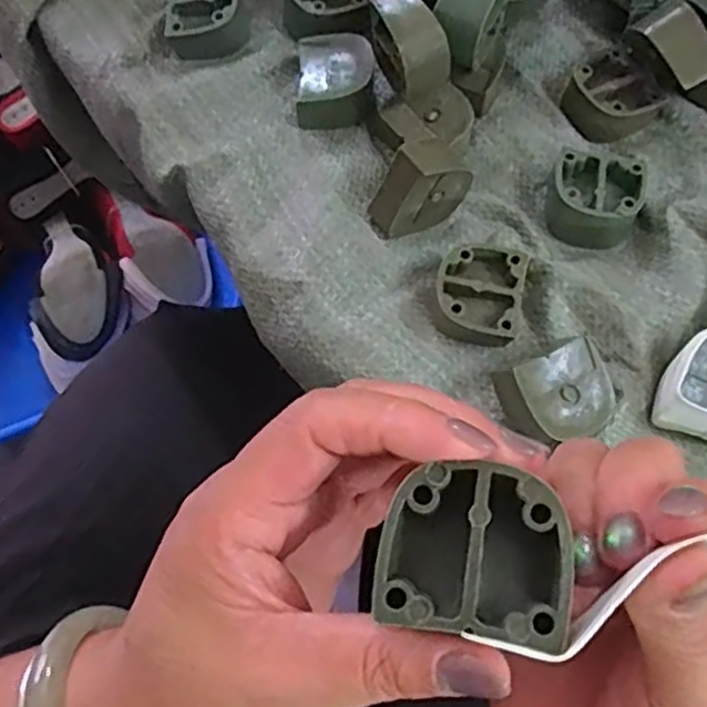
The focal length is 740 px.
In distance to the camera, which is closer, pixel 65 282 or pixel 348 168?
pixel 348 168

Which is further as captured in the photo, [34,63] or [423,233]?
[34,63]

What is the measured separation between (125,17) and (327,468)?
34.4 centimetres

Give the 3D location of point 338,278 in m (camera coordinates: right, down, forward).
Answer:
(-0.007, -0.036, 0.360)

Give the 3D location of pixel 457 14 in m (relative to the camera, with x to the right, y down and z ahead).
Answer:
(0.049, -0.159, 0.348)

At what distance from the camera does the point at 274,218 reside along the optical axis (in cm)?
37.9

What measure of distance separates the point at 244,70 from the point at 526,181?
0.17m

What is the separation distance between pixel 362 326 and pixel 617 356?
11.8 centimetres

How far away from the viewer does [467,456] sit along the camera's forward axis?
0.17m

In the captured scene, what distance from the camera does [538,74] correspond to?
40.7cm

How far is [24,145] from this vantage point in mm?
1022

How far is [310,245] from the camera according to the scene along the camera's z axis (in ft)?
1.20

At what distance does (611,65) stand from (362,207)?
0.512 feet

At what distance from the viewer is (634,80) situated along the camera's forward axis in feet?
1.28

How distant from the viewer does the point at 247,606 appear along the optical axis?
0.615 ft

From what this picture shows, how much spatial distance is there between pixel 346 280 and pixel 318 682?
0.21 metres

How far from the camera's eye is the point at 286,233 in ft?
1.22

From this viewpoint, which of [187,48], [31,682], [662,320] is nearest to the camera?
[31,682]

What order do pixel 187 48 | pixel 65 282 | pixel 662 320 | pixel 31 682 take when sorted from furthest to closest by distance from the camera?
pixel 65 282 > pixel 187 48 > pixel 662 320 > pixel 31 682

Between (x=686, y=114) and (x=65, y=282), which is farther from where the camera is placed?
(x=65, y=282)

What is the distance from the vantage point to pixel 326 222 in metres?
0.37

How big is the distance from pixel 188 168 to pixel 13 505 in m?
0.22

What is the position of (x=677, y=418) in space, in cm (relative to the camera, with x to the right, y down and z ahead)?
(14.0, 2.8, 31.9)
